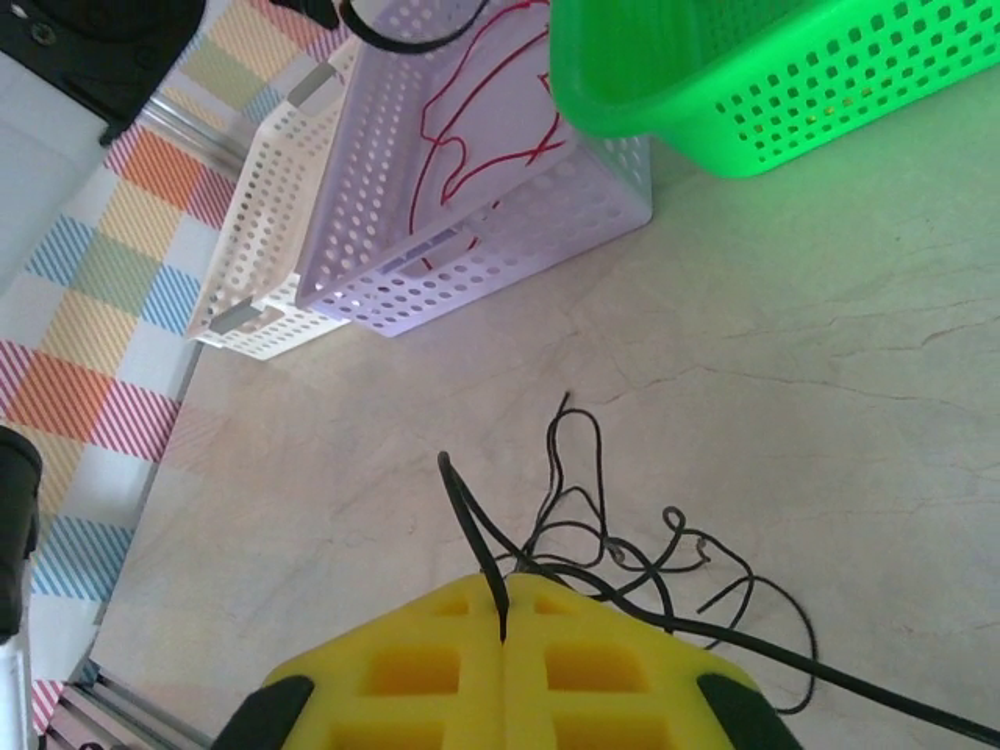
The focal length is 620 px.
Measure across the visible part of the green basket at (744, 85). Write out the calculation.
True size ≈ 16.1 cm
Edge pixels: (553, 88), (941, 88)
Size in the image = 941 - 553 = 388 px
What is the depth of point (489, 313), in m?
0.417
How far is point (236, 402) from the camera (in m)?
0.662
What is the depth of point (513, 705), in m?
0.059
